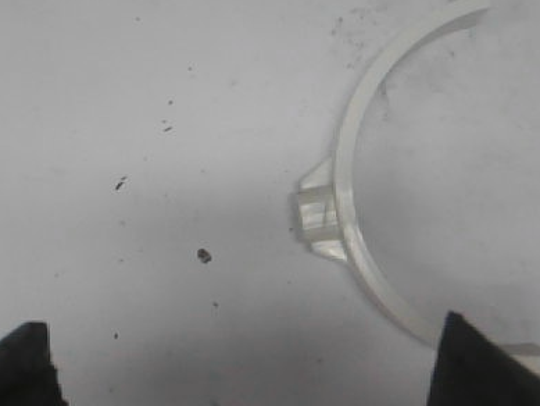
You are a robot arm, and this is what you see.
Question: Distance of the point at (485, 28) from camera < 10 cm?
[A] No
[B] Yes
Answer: A

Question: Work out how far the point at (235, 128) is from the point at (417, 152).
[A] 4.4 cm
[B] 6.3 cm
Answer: B

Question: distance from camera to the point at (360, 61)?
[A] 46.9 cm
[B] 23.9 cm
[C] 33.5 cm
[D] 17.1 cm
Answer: B

